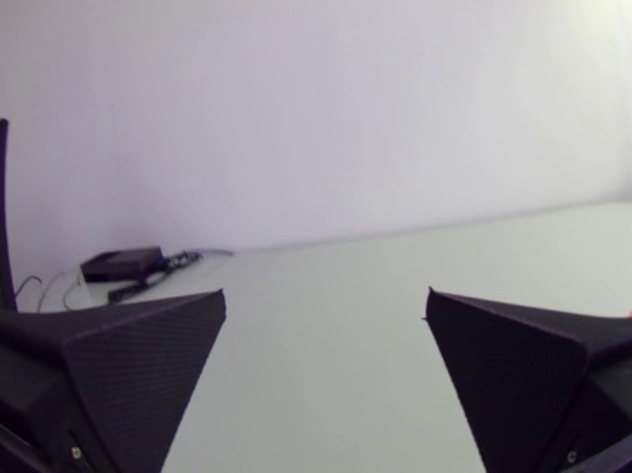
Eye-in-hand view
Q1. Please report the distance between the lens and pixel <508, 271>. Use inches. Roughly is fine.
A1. 19

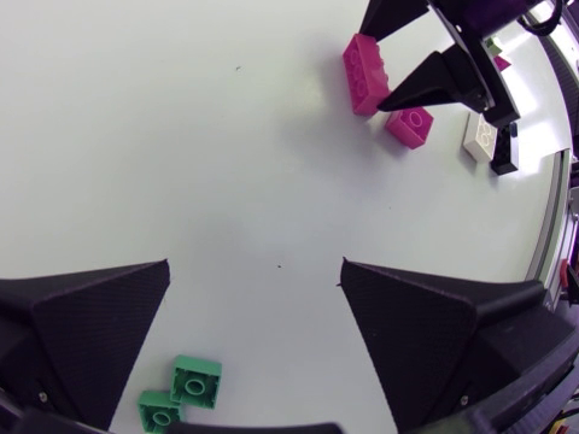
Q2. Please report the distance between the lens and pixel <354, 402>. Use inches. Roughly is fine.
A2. 8

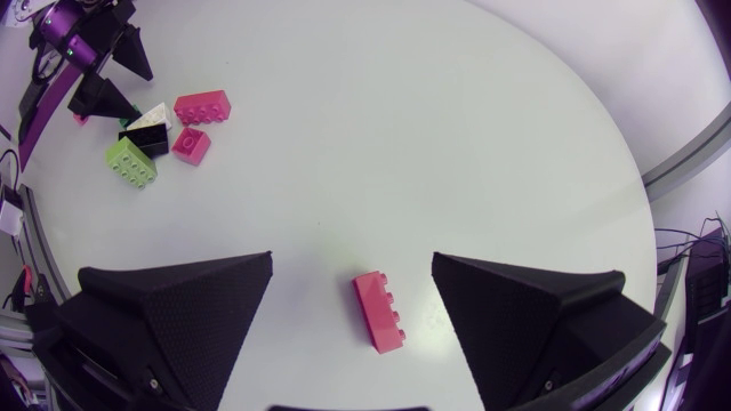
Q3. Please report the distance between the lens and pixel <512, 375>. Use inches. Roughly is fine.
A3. 2

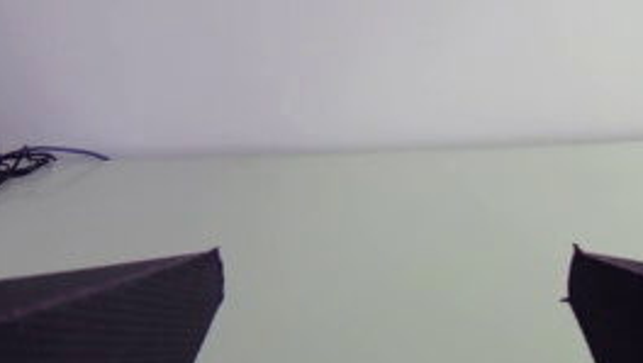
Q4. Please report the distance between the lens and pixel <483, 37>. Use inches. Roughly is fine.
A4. 30

